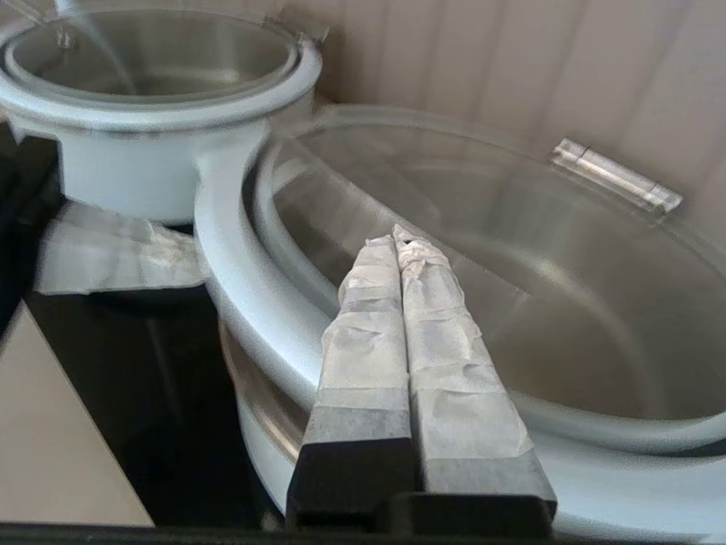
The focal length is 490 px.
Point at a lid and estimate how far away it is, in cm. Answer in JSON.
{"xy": [146, 55], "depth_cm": 60.8}
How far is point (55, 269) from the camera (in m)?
0.201
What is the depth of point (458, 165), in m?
0.407
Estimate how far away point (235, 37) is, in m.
0.594
